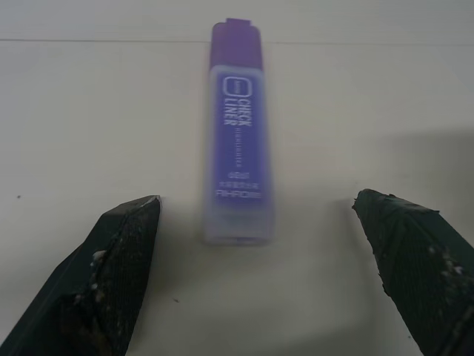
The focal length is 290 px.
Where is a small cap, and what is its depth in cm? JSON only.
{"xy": [235, 46], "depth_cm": 13.3}
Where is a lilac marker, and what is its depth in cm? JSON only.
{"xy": [239, 199], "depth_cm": 9.1}
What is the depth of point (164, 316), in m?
0.09
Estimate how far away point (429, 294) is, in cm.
6.5
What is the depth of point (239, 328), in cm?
8.7
